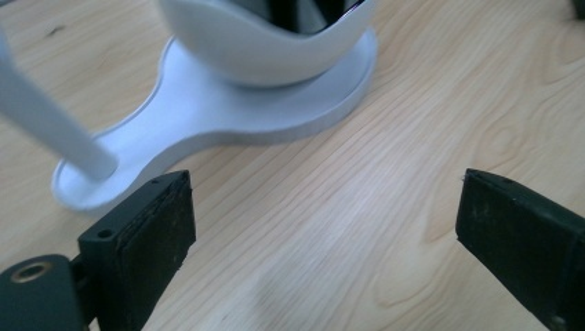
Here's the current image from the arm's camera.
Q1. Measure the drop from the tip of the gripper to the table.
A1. around 6.2 centimeters

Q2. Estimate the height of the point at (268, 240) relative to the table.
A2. around 0.0 centimeters

